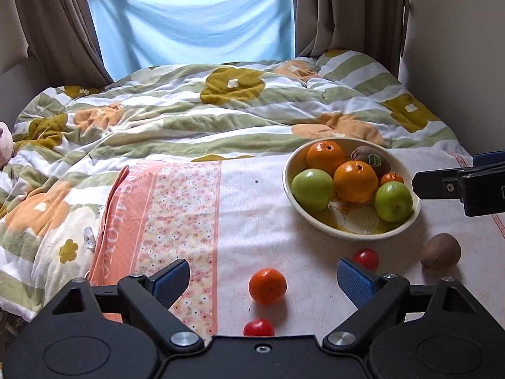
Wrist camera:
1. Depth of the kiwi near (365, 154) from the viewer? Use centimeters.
roughly 36 centimeters
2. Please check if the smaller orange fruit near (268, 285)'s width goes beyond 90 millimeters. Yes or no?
no
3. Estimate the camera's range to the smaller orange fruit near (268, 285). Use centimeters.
roughly 26 centimeters
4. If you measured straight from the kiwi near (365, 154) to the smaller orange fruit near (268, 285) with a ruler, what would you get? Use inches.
roughly 9 inches
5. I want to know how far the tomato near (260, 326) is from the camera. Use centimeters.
roughly 23 centimeters
